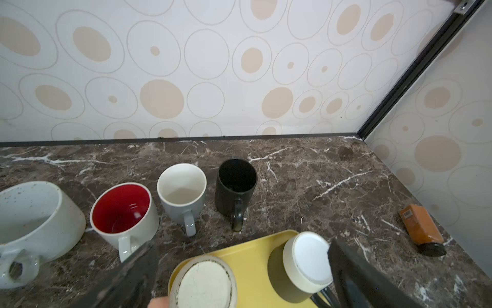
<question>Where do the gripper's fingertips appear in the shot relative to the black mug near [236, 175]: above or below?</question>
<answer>In the shot, the gripper's fingertips are below the black mug near [236, 175].</answer>
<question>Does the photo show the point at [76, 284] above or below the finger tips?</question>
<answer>In the photo, the point at [76, 284] is below the finger tips.</answer>
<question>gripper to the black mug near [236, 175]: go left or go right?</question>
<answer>Hmm, left.</answer>
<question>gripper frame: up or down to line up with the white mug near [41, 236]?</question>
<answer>Shift down.</answer>
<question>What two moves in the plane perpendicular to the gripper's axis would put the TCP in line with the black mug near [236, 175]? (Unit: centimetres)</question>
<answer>Shift 1.2 centimetres left and 12.3 centimetres down.</answer>
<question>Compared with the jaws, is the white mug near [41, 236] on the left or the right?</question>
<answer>My answer: left.</answer>
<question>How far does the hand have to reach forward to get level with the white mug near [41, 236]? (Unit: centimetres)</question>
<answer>Close to 10.3 centimetres.</answer>
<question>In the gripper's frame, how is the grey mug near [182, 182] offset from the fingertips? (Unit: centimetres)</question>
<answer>The gripper should go 11.5 centimetres left, 10.5 centimetres down and 21.3 centimetres forward.</answer>
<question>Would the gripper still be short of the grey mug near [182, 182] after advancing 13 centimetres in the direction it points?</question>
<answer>yes</answer>
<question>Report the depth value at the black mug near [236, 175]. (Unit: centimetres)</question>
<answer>It's about 38.1 centimetres away.</answer>
